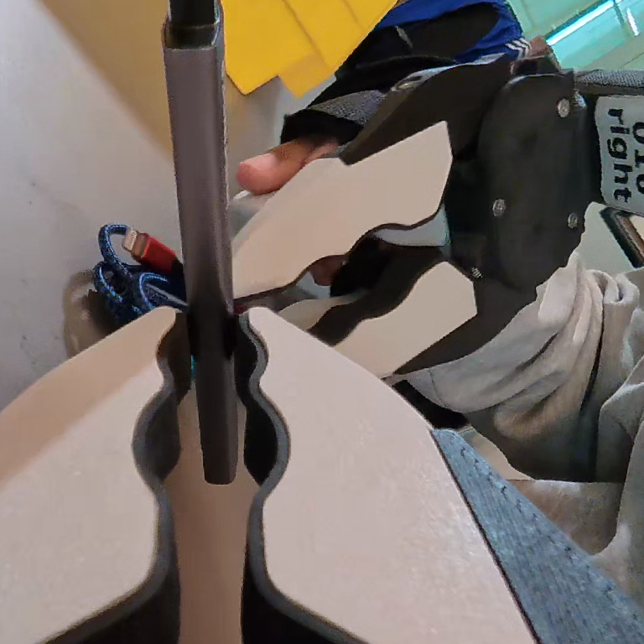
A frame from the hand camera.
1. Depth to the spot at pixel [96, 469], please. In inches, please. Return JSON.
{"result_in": 3.3}
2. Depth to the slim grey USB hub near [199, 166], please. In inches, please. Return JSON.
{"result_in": 4.2}
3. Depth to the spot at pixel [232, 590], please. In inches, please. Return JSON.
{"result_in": 7.5}
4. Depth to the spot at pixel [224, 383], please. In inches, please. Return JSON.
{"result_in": 5.4}
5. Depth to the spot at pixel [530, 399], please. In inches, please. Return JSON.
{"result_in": 19.0}
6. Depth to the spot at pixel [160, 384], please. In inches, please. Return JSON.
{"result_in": 3.9}
